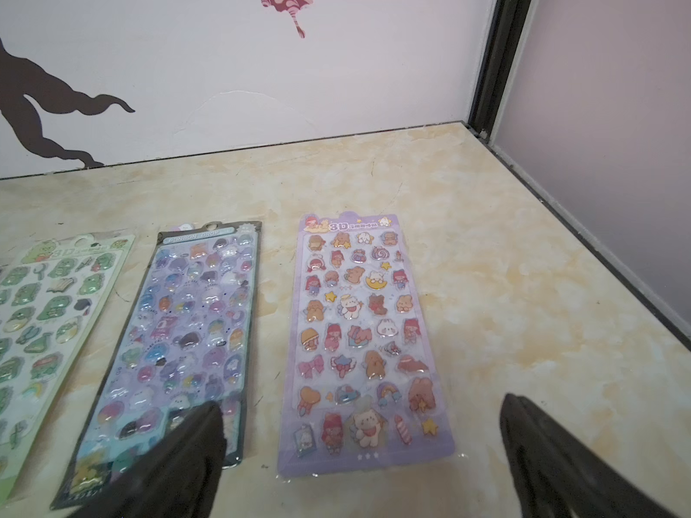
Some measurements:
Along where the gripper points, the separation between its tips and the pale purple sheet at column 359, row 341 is 92 millimeters.
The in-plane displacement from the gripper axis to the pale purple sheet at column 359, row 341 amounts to 6 millimeters left and 54 millimeters down.
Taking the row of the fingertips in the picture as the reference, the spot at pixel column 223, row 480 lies below it.
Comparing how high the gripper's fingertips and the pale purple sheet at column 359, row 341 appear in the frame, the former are lower.
